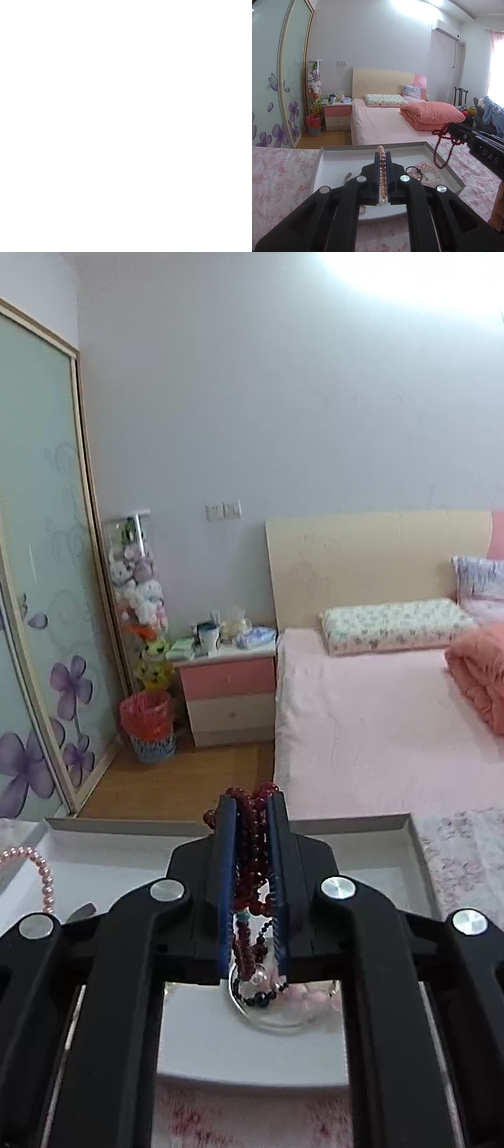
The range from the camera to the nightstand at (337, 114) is 1.82 metres.
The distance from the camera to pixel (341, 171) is 0.27 metres.
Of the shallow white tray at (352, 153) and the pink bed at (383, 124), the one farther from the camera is the pink bed.
